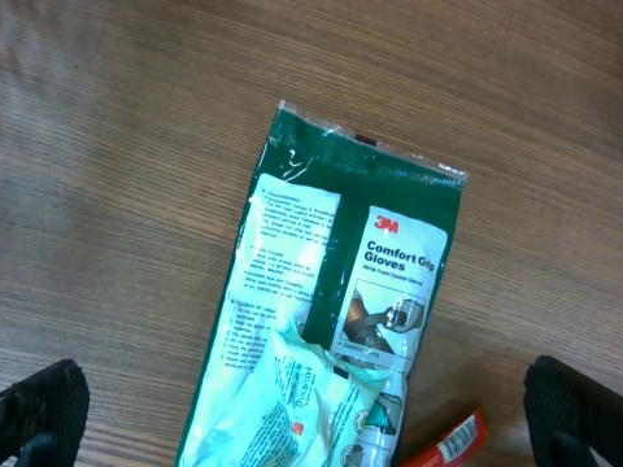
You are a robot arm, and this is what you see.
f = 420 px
1. Give the depth of the spot at x=252, y=65 relative to the camera. Answer in centimeters.
Roughly 27.1 cm.
2. At what distance from the camera does the spot at x=287, y=261 appear? Answer in centimeters.
Roughly 25.0 cm.
3. Compute the depth of the spot at x=59, y=91 in camera coordinates. Answer in centimeters.
Roughly 24.6 cm.
4. Along the viewing direction, how far away is the spot at x=229, y=427? Answer in centimeters.
Roughly 22.7 cm.
5. Is it more than 15 cm from the camera to the spot at x=166, y=121? Yes or no?
Yes.
6. Report the depth value at the spot at x=357, y=227. Answer in centimeters.
Roughly 26.0 cm.
